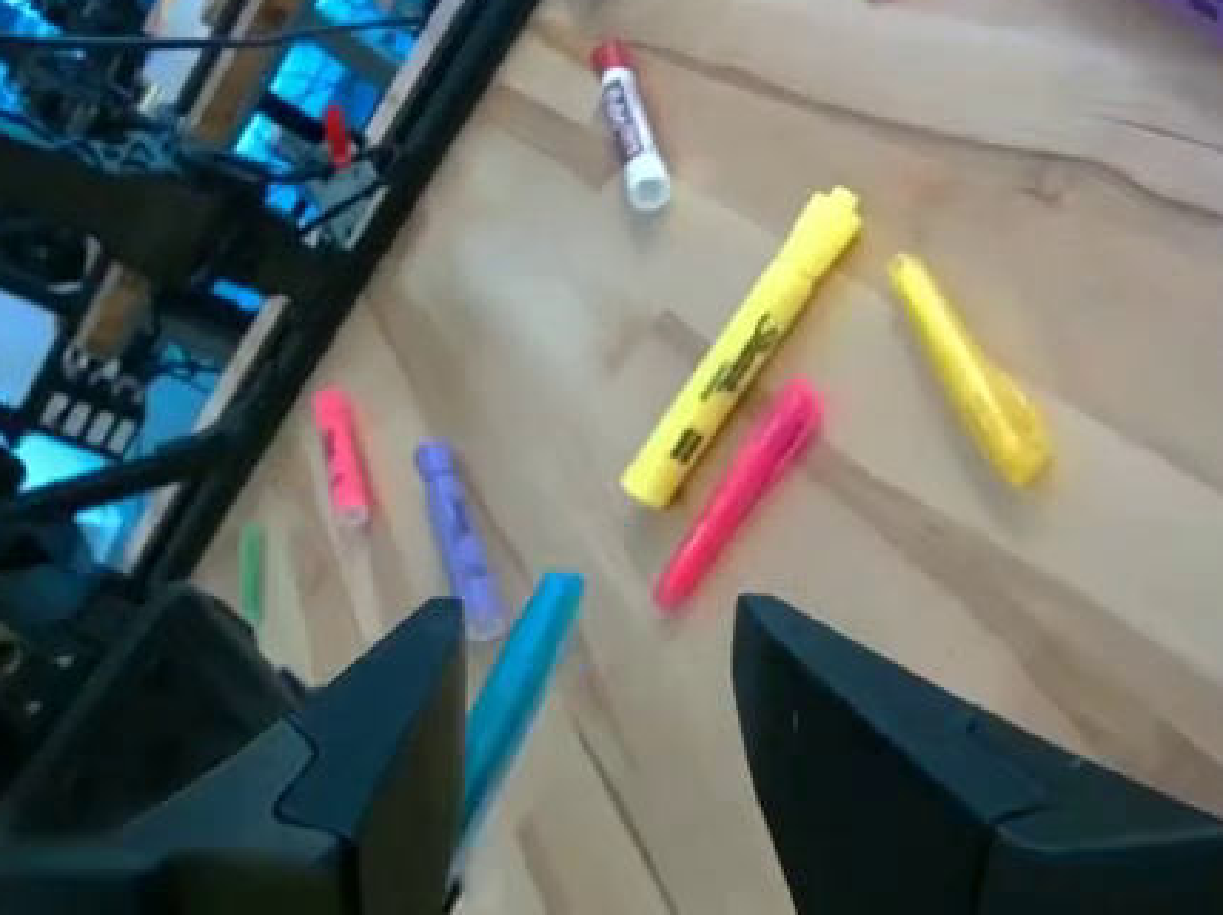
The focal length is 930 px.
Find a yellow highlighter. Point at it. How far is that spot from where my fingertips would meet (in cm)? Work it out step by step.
Where the fingertips would meet: at (618, 643), depth ≈ 10.9 cm
Yellow highlighter: at (828, 223), depth ≈ 29.6 cm
Forward = object depth - fingertip depth = 29.6 - 10.9 = 18.7 cm
Right of the fingertips ≈ 8.6 cm
Down from the fingertips ≈ -10.2 cm
Distance = sqrt(forward^2 + right^2 + down^2) = sqrt(18.7^2 + 8.6^2 + (-10.2)^2) = 23.0 cm
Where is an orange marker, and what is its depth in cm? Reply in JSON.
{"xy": [334, 411], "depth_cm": 56.9}
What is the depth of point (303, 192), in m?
0.638
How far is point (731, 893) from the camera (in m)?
0.255
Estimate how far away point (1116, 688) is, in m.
0.199
